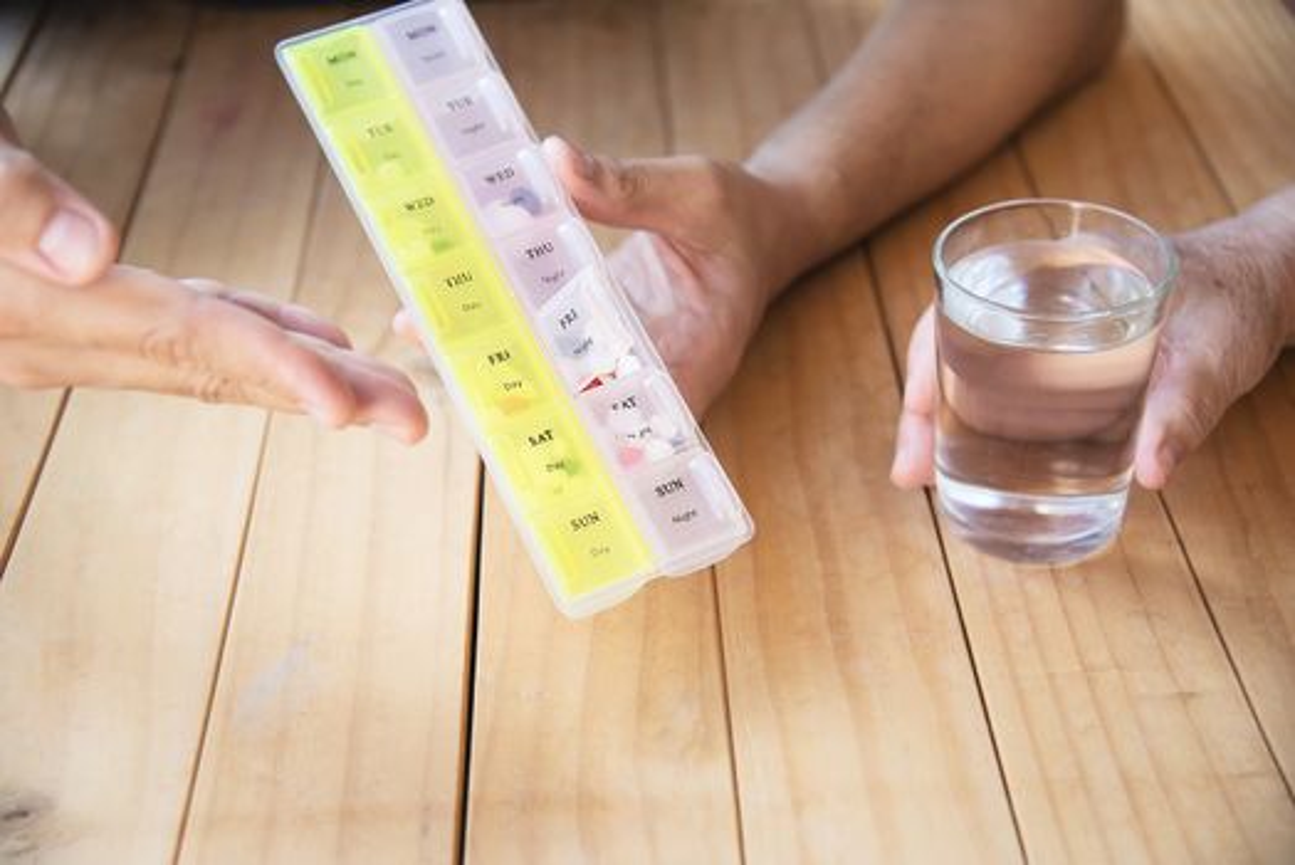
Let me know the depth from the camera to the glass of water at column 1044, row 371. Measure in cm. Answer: 79.6cm.
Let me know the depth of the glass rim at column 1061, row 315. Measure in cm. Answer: 80.2cm.
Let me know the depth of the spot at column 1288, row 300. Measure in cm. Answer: 91.9cm.
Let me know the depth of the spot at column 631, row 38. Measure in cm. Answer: 117.7cm.
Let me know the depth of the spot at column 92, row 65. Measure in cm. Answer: 116.2cm.
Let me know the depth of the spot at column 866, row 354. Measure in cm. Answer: 95.8cm.
